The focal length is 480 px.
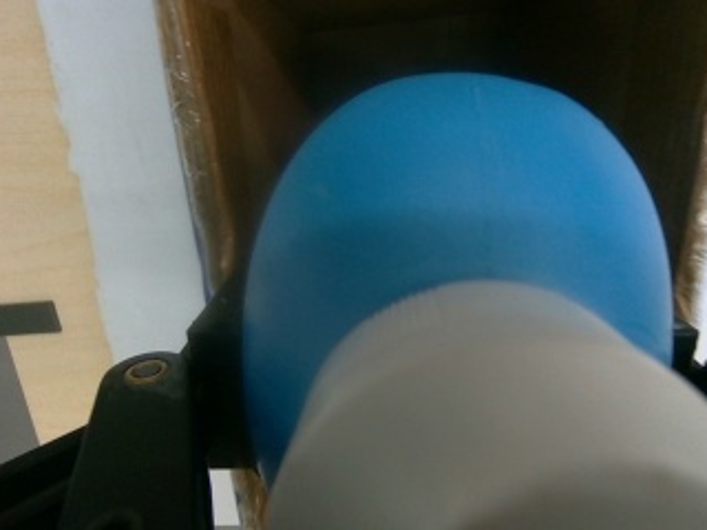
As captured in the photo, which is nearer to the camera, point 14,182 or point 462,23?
point 462,23

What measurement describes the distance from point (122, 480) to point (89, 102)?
0.25 metres

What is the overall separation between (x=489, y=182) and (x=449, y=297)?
0.02 meters

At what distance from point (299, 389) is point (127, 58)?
23.9cm

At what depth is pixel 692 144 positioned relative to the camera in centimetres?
8.8

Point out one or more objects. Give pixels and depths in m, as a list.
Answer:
- white cap [522,420]: 0.051 m
- blue bottle [456,232]: 0.074 m

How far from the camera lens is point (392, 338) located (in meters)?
0.07

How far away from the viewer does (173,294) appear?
0.952 feet

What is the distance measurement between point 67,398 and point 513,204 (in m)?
0.35

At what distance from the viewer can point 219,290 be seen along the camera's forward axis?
0.307 feet

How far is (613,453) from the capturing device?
0.05 metres

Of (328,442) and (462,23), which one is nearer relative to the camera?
(328,442)

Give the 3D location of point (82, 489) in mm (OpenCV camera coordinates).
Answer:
(-35, 29, 62)

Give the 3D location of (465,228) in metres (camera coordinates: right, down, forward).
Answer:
(0.017, -0.006, 0.074)

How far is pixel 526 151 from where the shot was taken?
7.8 centimetres

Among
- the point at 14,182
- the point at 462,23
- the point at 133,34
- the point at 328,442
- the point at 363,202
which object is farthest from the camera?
the point at 14,182

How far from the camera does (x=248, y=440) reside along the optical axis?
0.09 metres

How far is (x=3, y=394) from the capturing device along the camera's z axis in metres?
1.15
